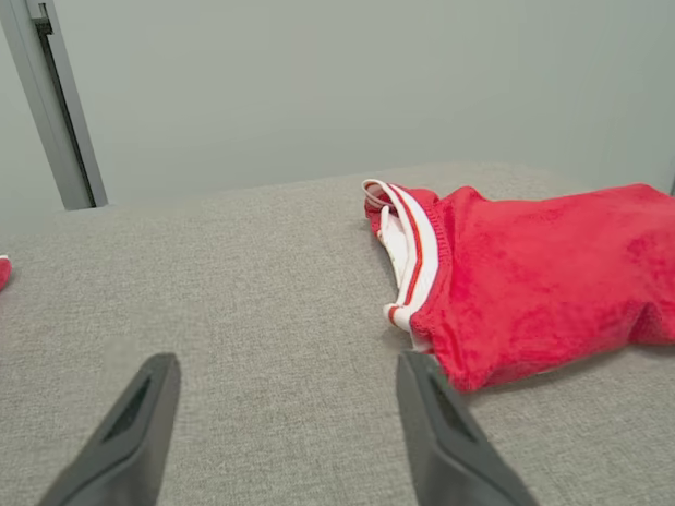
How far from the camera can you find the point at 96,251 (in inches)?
14.20

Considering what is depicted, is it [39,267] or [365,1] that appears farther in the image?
[365,1]

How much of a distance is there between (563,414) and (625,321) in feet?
0.183

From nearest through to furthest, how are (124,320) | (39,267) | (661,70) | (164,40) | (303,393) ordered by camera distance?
(303,393) → (124,320) → (39,267) → (164,40) → (661,70)

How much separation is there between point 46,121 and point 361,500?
723mm

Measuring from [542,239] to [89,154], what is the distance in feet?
2.154

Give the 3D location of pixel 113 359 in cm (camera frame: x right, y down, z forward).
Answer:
(-11.0, 5.2, 25.0)

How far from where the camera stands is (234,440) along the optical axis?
0.208 metres

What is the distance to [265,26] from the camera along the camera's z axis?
0.744 m

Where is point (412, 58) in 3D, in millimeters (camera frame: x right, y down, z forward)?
(103, -274, 812)

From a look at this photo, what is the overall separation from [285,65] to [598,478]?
27.10 inches

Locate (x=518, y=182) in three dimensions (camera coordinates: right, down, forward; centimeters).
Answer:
(15.0, -5.8, 47.8)

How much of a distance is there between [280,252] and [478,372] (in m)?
0.165

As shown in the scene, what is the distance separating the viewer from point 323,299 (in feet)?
0.976

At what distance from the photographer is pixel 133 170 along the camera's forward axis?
0.777 metres

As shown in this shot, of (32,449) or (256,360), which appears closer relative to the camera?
(32,449)

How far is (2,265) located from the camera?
31.4cm

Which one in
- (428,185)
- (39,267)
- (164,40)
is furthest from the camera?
(164,40)

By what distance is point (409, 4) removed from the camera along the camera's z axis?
30.76 inches

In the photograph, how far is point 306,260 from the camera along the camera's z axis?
0.339 metres

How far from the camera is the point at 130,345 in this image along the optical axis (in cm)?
26.1

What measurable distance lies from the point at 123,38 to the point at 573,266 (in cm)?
64.7

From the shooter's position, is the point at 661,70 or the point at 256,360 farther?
the point at 661,70
